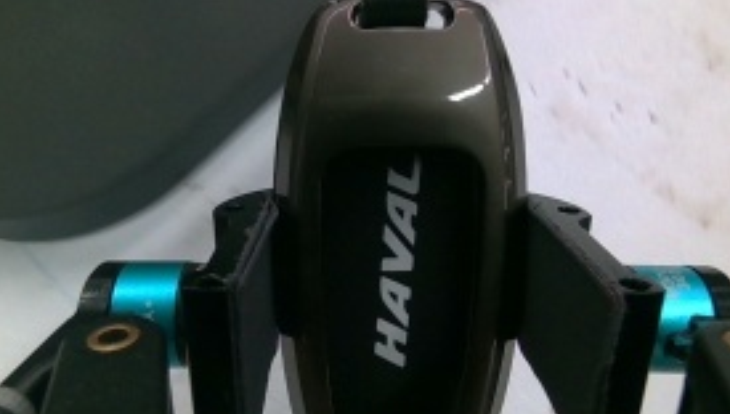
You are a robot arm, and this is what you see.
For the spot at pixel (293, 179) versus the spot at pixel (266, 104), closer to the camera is the spot at pixel (293, 179).
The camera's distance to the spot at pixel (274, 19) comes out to 245 mm.
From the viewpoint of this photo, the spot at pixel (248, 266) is 73 mm away.
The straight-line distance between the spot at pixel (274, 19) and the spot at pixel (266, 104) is 41 mm.
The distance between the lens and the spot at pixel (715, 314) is 76 mm.
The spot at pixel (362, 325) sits 88 mm from the camera.
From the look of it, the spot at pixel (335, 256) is 85 mm from the camera.
